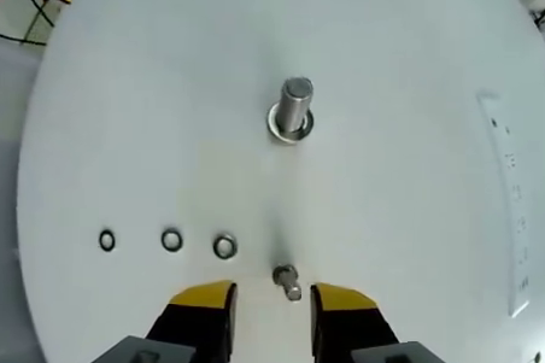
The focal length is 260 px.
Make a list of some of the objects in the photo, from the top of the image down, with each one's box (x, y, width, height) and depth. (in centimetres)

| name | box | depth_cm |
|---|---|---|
| metal cylinder | [275, 77, 38, 58] | 14.4 |
| small metal bolt | [268, 77, 47, 68] | 17.1 |
| metal ring | [268, 103, 47, 42] | 19.3 |
| metal ring | [99, 229, 17, 23] | 18.8 |
| small metal bolt | [272, 265, 29, 36] | 17.2 |

